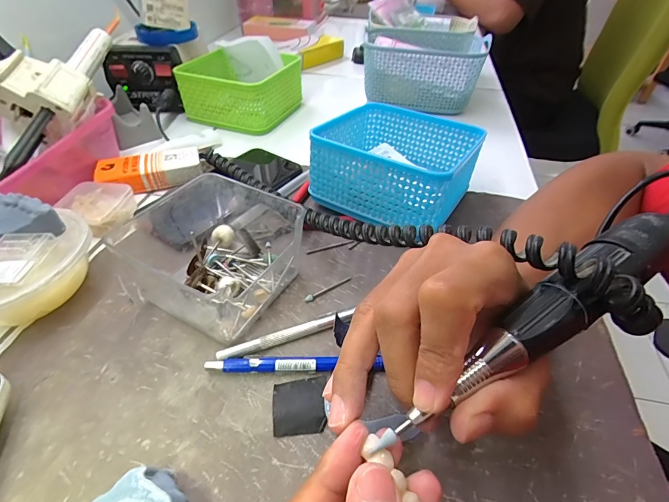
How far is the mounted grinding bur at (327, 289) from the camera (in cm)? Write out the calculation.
Edge pixels: (304, 301), (351, 277)
True size ≈ 4.1 cm
Size in pixels = √((351 − 304)² + (301 − 277)²) = 53 px
Focal length ≈ 360 px
Depth = focal length × true size / size in pixels = 360 × 4.1 / 53 = 27.8 cm
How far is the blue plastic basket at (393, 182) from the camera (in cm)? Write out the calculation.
Edge pixels: (309, 136), (486, 136)
True size ≈ 16.9 cm
Size in pixels = 486 − 309 = 177 px
Depth = focal length × true size / size in pixels = 360 × 16.9 / 177 = 34.4 cm
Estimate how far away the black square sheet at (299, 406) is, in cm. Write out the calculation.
Edge pixels: (300, 379), (300, 435)
True size ≈ 3.3 cm
Size in pixels = 435 − 379 = 56 px
Depth = focal length × true size / size in pixels = 360 × 3.3 / 56 = 21.2 cm
